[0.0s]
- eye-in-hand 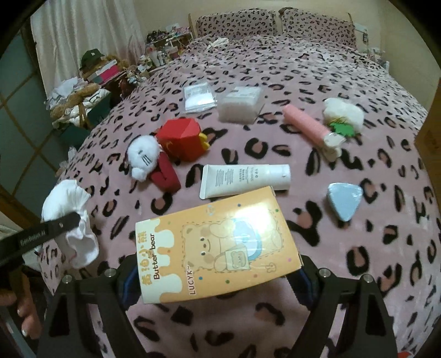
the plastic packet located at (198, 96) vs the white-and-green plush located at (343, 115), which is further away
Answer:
I think the plastic packet.
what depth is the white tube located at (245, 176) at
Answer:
About 17.9 cm.
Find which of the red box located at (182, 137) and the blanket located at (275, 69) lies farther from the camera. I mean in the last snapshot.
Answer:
That's the blanket.
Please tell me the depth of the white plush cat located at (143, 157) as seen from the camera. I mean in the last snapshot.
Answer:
Depth: 21.1 cm.
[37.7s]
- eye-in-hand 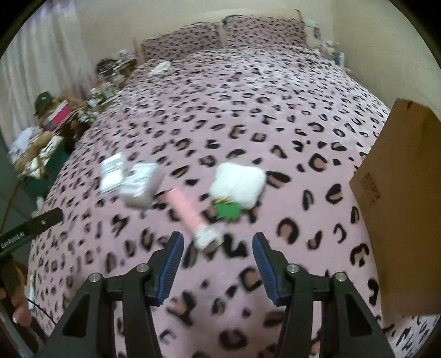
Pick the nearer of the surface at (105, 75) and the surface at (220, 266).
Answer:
It's the surface at (220, 266).
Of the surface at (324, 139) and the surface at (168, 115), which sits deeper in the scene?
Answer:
The surface at (168, 115), it's more distant.
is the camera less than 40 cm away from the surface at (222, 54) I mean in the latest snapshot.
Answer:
No
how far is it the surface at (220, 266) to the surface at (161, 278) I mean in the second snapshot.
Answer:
14.2 cm or so.
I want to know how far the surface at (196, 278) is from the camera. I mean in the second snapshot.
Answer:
Approximately 19.5 cm.
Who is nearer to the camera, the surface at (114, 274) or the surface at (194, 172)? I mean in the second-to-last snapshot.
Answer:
That would be the surface at (114, 274).
